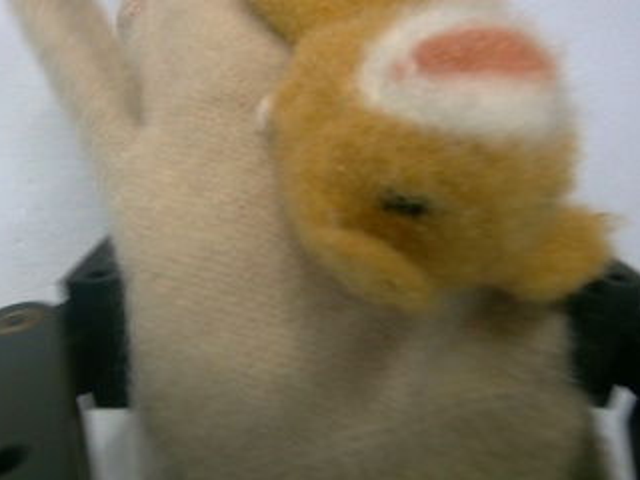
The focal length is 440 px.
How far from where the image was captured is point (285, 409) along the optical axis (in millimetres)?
70

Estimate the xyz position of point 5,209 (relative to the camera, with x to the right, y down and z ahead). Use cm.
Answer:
(-8.2, -0.8, 10.9)

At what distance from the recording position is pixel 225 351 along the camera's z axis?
0.071m

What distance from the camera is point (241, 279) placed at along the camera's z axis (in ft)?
0.242

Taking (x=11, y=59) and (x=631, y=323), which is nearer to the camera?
(x=631, y=323)

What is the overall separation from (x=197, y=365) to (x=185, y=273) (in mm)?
16

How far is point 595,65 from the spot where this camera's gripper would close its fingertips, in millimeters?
92

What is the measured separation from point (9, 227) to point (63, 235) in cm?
1.4

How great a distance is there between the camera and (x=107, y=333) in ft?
0.247

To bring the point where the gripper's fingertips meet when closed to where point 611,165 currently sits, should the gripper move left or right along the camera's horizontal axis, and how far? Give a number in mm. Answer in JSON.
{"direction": "right", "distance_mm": 73}

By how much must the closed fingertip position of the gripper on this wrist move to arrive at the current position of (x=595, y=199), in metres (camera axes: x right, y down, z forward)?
(0.067, -0.013, 0.006)

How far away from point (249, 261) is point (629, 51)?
0.431 feet

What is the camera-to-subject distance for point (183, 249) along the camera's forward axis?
7.6 centimetres

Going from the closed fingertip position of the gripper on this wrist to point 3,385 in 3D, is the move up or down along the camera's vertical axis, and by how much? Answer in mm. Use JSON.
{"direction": "down", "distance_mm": 17}

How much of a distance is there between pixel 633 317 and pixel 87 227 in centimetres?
12.1

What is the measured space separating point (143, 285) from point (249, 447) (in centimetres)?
3.2

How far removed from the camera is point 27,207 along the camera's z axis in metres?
0.110

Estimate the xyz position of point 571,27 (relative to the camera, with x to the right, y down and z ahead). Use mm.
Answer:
(75, -63, 130)

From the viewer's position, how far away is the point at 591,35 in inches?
5.12

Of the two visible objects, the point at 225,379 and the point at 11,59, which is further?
the point at 11,59

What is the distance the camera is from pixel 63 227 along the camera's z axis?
0.109 m

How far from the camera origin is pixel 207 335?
7.2 cm

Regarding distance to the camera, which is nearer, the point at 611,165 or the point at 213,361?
the point at 213,361

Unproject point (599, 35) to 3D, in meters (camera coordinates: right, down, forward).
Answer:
(0.083, -0.061, 0.130)
